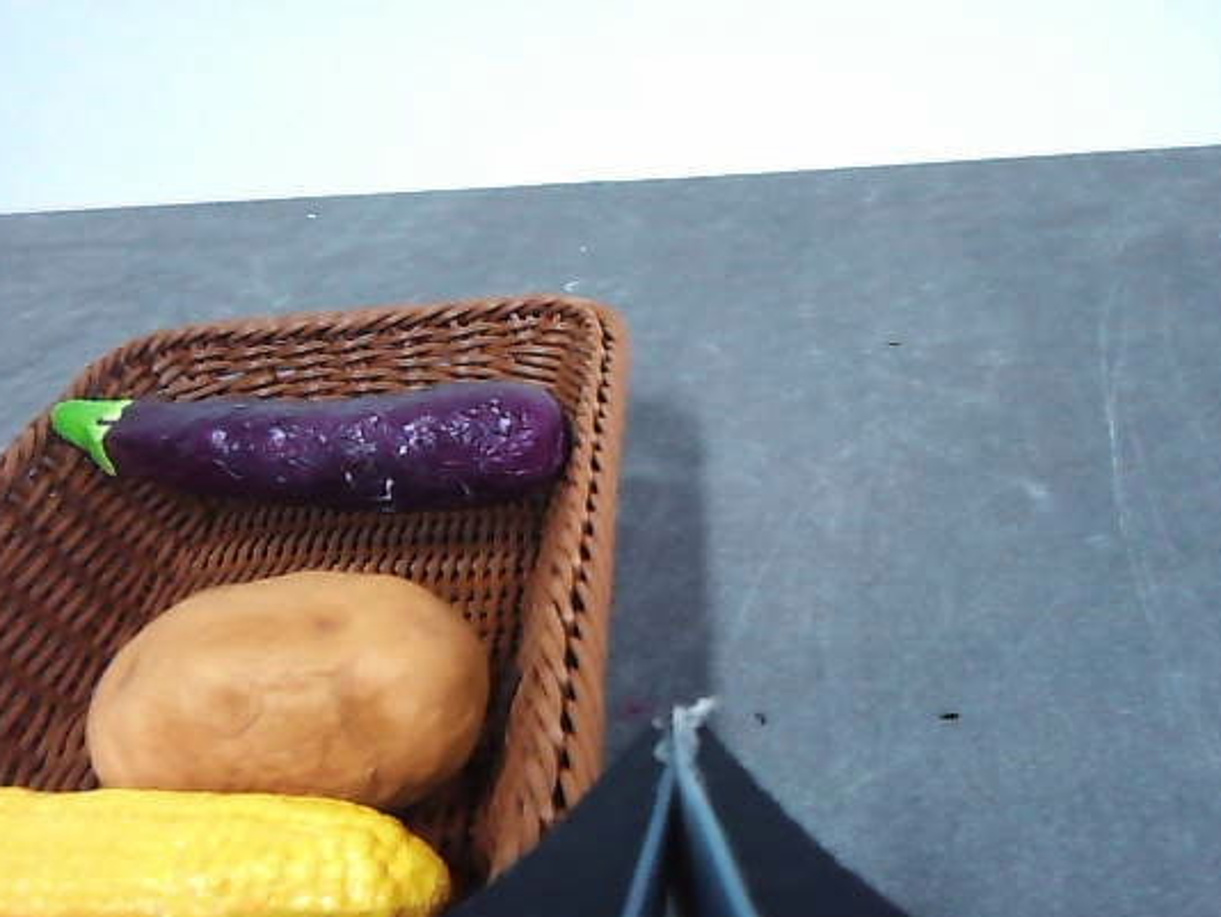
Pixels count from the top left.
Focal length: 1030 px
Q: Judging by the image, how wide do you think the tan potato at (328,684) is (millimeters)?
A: approximately 52 mm
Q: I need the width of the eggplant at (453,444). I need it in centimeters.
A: approximately 3.2 cm
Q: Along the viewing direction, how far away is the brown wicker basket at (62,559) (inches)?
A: approximately 12.2 in
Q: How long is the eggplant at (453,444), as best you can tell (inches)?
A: approximately 5.8 in
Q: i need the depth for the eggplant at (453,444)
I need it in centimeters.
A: approximately 29.9 cm
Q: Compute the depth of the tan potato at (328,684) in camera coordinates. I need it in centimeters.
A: approximately 22.3 cm
